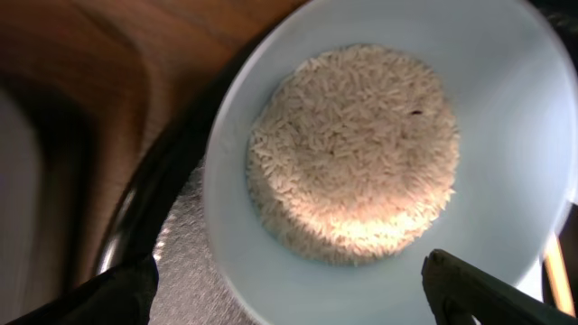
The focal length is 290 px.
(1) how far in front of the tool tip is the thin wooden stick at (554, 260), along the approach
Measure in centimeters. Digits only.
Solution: 5.1
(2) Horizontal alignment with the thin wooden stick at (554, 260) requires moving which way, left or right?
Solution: right
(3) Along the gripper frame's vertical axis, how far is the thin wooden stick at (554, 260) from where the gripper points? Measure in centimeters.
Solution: down: 4.8
